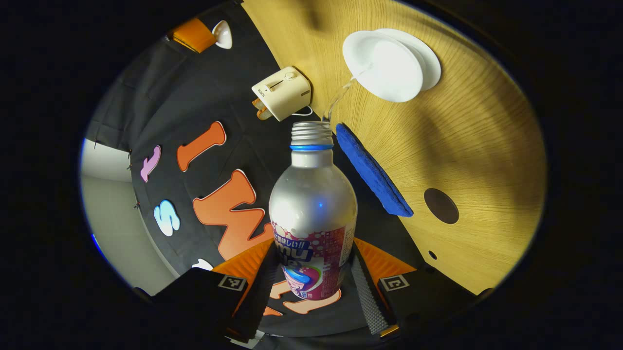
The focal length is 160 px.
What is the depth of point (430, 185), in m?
0.221
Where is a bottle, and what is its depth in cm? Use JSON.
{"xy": [312, 204], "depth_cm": 8.5}
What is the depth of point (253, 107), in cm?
53.7
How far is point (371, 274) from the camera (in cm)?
7.6
